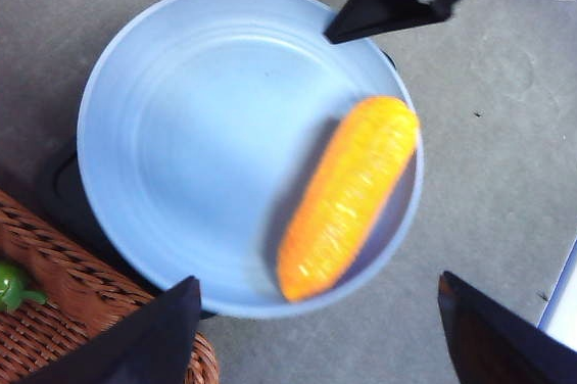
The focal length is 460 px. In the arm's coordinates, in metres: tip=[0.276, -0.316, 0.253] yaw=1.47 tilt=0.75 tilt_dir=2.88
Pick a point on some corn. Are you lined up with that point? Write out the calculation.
Corn: pixel (344, 195)
Where the gripper would land if it went straight down: (279, 333)
Offset right in the image ~ 0.033 m
Offset up in the image ~ 0.075 m
Image right, in the arm's axes = (cos(yaw), sin(yaw)) = (cos(1.47), sin(1.47)) = (0.101, 0.995)
Image up, in the arm's axes = (-sin(yaw), cos(yaw)) = (-0.995, 0.101)
Move = offset right * image right + offset up * image up = 0.033 * (0.101, 0.995) + 0.075 * (-0.995, 0.101) = (-0.071, 0.040) m
Goal = tip + move = (0.276, -0.316) + (-0.071, 0.040) = (0.205, -0.276) m
Distance to move = sqrt((-0.071)**2 + 0.040**2) = 0.081 m
Lined up (within 0.02 m)? 0.081 >= 0.02, so no
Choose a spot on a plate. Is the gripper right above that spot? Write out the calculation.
Plate: pixel (192, 134)
Where the gripper would land if it went straight down: (279, 333)
Offset right in the image ~ -0.065 m
Offset up in the image ~ 0.125 m
Image right, in the arm's axes = (cos(yaw), sin(yaw)) = (cos(1.47), sin(1.47)) = (0.101, 0.995)
Image up, in the arm's axes = (-sin(yaw), cos(yaw)) = (-0.995, 0.101)
Move = offset right * image right + offset up * image up = -0.065 * (0.101, 0.995) + 0.125 * (-0.995, 0.101) = (-0.131, -0.052) m
Goal = tip + move = (0.276, -0.316) + (-0.131, -0.052) = (0.145, -0.368) m
Distance to move = sqrt((-0.131)**2 + (-0.052)**2) = 0.141 m
Lined up (within 0.02 m)? 0.141 >= 0.02, so no
